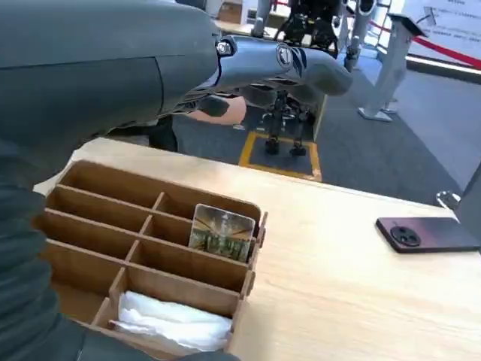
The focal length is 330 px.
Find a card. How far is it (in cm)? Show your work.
Location: (222, 232)
Edges: (191, 224), (254, 241)
Size in pixels = sqrt((254 - 191)**2 + (241 - 224)**2) = 65 px
True size ~ 5.5 cm
Distance = focal length * true size / size in pixels = 330 * 5.5 / 65 = 27.9 cm
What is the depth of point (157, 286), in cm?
26.1
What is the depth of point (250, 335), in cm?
33.8
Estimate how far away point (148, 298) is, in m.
0.262
